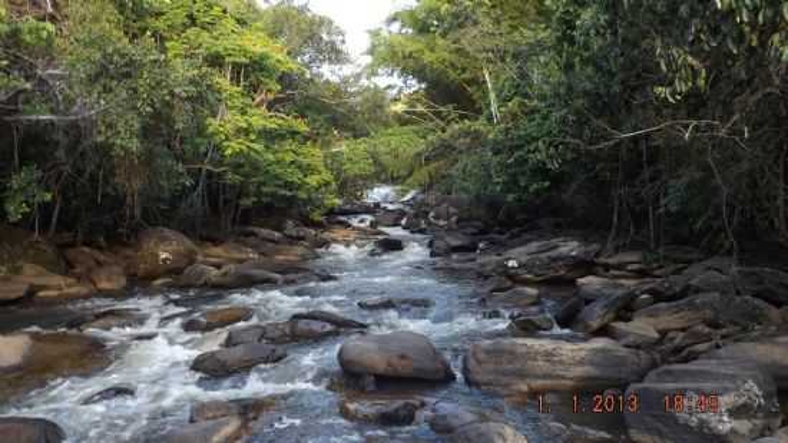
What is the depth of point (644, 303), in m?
8.453
